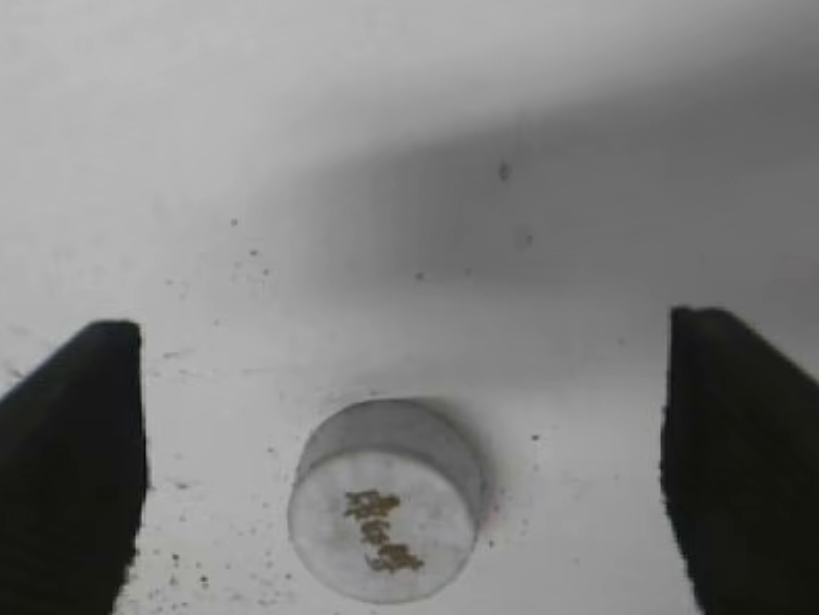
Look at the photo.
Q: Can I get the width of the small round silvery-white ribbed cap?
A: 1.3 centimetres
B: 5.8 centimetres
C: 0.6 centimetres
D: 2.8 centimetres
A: D: 2.8 centimetres
